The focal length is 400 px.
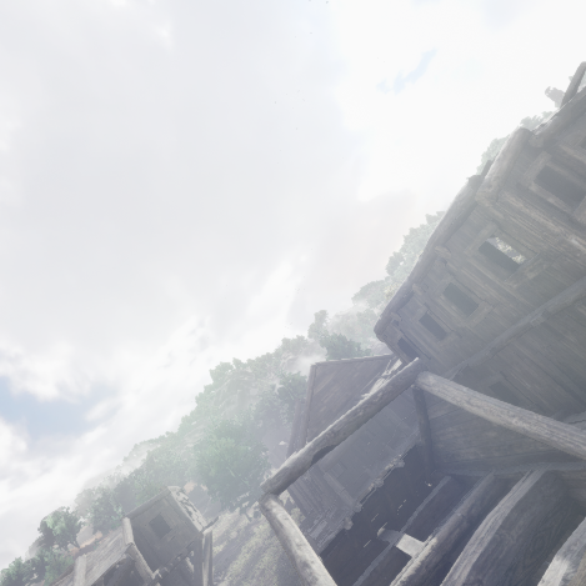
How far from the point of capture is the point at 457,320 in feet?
40.1

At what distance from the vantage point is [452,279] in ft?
36.3

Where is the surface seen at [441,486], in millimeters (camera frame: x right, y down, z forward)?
(3997, 5181, 11754)

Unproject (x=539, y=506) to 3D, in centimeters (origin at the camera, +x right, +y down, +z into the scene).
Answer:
(429, 369, 773)

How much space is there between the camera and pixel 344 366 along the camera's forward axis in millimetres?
25701

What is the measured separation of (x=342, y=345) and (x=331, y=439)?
33.3 metres

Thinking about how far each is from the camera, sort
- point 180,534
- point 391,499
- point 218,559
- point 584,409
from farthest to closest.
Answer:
point 218,559 → point 180,534 → point 391,499 → point 584,409

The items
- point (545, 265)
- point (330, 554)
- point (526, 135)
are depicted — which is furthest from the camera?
point (330, 554)

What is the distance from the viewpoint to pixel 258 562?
33.4 meters

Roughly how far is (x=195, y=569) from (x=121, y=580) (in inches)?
147

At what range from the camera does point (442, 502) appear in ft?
37.9

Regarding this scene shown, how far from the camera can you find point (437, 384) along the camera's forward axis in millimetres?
10089

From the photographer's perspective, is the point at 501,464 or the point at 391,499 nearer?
the point at 501,464

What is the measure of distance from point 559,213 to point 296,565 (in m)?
8.59

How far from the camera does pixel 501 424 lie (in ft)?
27.3

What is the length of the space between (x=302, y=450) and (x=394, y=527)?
553cm

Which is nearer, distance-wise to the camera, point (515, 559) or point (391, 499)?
point (515, 559)

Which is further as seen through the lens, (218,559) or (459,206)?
(218,559)

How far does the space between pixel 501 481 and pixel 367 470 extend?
11.7m

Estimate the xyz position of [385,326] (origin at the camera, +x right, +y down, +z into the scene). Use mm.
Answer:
(3494, 1206, 15764)

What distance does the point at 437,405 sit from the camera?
10639 millimetres

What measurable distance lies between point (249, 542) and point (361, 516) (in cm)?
3283

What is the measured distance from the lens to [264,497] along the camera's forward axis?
9747 mm
